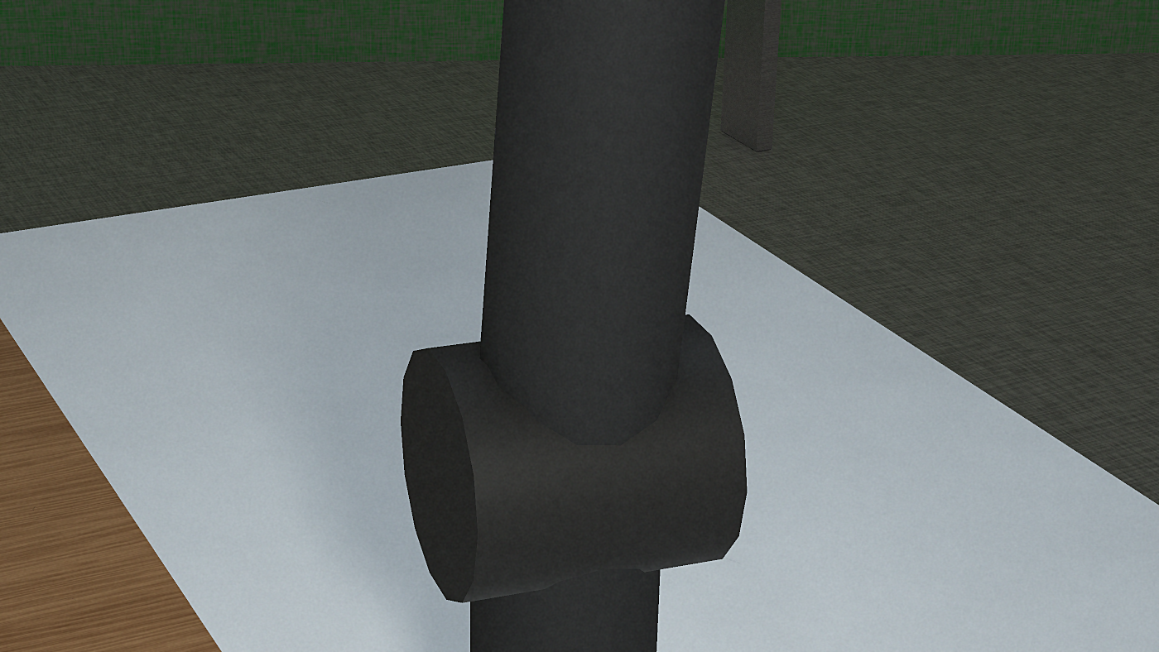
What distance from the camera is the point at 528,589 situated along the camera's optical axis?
1.850 ft

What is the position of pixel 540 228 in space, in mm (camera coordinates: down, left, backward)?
(-22, 9, -518)

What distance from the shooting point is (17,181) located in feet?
12.136

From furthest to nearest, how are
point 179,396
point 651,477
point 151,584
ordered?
point 179,396 > point 151,584 > point 651,477

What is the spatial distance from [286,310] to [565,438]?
1.451 feet

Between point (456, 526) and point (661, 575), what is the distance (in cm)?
22.6

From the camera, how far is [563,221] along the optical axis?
0.514 meters

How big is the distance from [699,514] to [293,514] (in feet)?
0.910

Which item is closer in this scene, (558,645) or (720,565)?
(558,645)

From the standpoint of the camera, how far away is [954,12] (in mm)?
4439

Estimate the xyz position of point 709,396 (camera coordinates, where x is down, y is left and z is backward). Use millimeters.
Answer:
(17, -32, -560)

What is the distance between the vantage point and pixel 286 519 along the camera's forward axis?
801 millimetres

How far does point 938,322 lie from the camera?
3263 mm

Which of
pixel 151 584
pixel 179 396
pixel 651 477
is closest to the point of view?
pixel 651 477

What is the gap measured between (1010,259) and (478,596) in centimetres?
301.8

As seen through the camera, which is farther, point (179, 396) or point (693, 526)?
point (179, 396)

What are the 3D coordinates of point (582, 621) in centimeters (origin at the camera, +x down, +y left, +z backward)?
(7.5, -0.1, -57.1)

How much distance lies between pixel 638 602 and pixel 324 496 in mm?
264

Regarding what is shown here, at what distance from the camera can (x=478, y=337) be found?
0.949 meters

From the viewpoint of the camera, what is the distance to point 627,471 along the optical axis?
0.550 meters

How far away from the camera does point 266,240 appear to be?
1043mm

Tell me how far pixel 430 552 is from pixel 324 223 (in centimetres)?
49.9

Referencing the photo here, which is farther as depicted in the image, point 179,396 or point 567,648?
point 179,396
